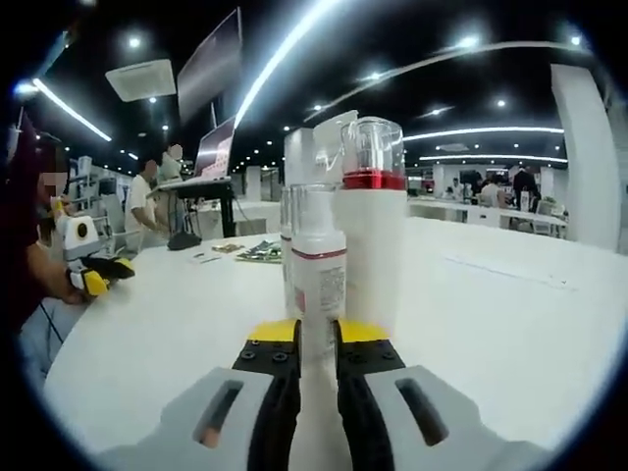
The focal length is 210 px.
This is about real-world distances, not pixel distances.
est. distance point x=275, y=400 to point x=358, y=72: 3536 millimeters.
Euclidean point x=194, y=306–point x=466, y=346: 285 millimeters.
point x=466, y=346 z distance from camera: 124 millimeters.
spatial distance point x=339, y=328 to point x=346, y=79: 3670 millimeters.
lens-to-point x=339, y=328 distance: 106 millimeters.
